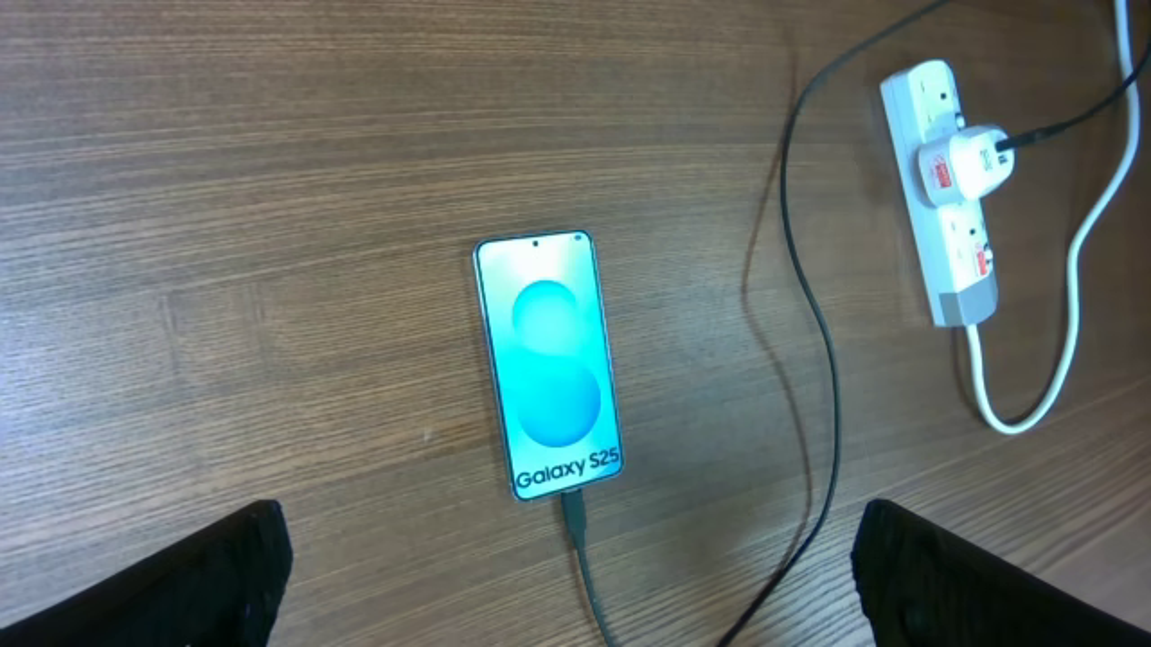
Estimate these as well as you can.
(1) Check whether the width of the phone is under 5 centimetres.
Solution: no
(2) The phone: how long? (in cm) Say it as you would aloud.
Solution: fourteen centimetres
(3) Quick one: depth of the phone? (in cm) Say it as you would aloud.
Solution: thirty-three centimetres
